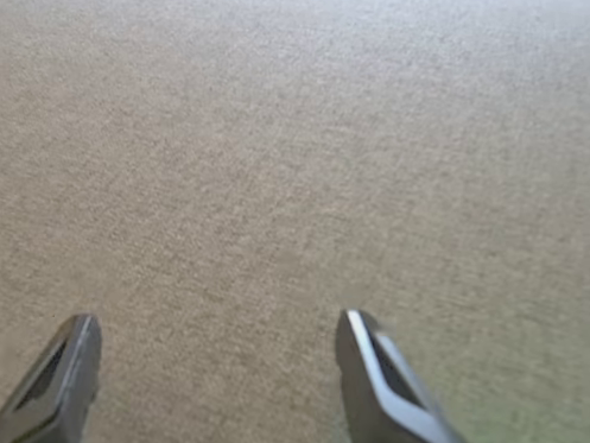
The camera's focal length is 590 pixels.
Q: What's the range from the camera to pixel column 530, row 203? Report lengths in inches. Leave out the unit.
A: 5.8
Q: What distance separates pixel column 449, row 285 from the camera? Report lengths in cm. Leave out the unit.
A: 12.6
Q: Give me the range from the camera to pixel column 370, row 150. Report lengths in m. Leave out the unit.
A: 0.161
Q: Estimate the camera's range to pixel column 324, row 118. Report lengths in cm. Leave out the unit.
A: 17.3
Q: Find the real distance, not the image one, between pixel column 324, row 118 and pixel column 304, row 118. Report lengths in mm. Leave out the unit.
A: 6
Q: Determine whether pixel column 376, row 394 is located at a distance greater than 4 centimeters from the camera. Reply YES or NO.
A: YES
